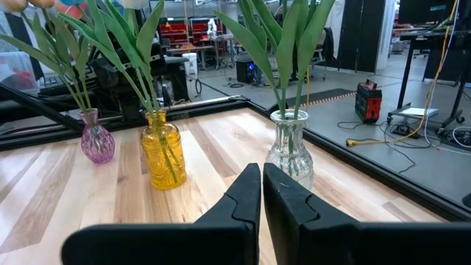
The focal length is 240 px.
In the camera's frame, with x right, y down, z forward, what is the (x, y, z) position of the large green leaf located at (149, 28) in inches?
-4.2, -5.0, 11.1

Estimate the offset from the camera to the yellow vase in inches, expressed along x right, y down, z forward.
-4.8, 0.4, 14.6

